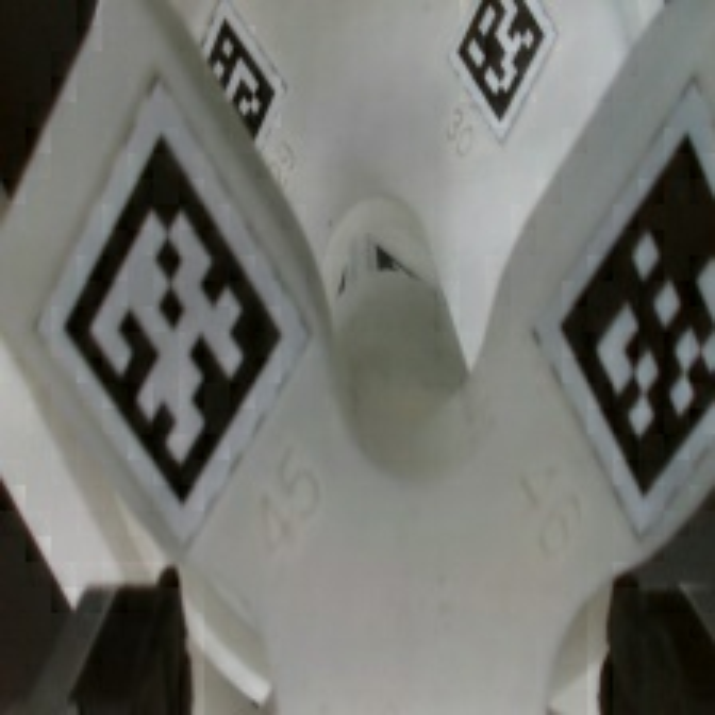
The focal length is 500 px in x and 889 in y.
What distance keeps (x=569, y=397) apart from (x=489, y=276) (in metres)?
0.12

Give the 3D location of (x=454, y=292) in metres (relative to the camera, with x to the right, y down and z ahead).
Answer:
(0.034, -0.012, 0.183)

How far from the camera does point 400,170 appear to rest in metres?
0.17

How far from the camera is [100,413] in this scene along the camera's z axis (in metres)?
0.07

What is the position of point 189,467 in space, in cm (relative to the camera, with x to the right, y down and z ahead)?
(-2.4, 0.9, 6.9)

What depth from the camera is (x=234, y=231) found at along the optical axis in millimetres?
63

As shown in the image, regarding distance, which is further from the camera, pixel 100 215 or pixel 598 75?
pixel 598 75

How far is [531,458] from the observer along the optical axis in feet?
0.23

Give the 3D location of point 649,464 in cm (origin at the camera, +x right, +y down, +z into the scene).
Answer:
(4.0, 0.9, 7.0)

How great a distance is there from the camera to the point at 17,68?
0.559 feet

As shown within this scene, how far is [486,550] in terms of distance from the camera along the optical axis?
0.07 metres

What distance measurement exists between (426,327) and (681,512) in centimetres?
5.1

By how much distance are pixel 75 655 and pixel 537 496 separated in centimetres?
6.3

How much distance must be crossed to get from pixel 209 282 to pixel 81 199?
0.053 ft

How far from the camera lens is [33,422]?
16.7cm

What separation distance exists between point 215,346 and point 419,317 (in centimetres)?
5.6

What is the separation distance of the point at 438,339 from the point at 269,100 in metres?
0.09

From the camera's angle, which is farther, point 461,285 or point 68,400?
point 461,285

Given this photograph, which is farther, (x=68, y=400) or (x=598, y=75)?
(x=598, y=75)

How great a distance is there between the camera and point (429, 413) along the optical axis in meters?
0.08

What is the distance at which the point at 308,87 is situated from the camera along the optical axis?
6.64 inches
